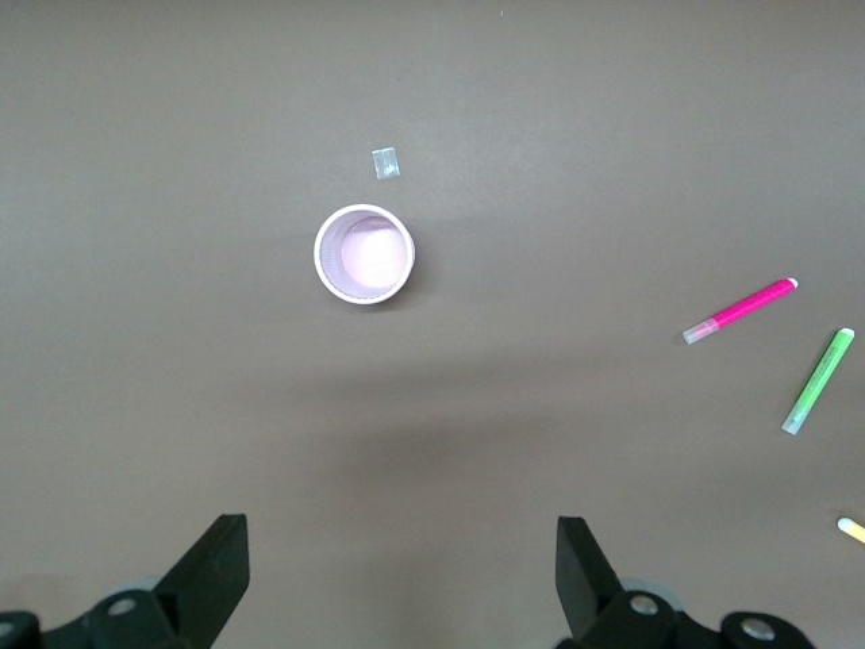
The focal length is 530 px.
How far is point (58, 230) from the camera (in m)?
0.566
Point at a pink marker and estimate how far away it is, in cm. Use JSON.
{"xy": [779, 290], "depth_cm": 57.0}
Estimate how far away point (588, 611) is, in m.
0.117
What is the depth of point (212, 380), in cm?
59.1
